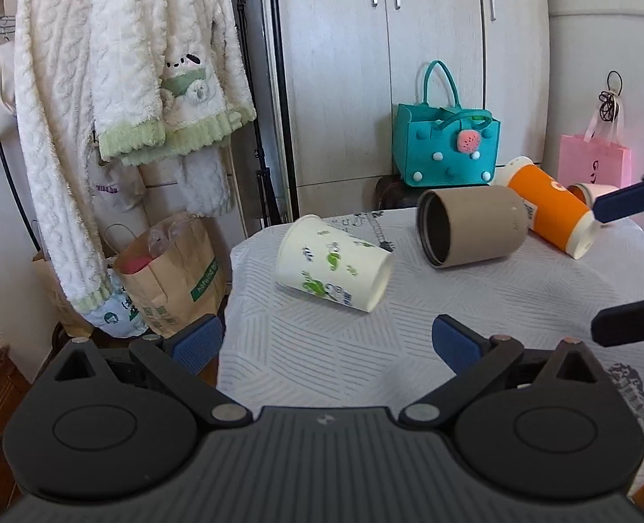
Camera distance of the point at [499, 467]?
Answer:
4.0 centimeters
Now find how far the white tablecloth at pixel [518, 303] is from the green-printed paper cup at pixel [334, 269].
Answer:
17.4 centimeters
How far is the green-printed paper cup at pixel [334, 269] from me, looking through this camera?
Answer:
25.4 centimeters
What's the depth of the white tablecloth at pixel [518, 303] in this frame?
Answer:
26.2 centimeters
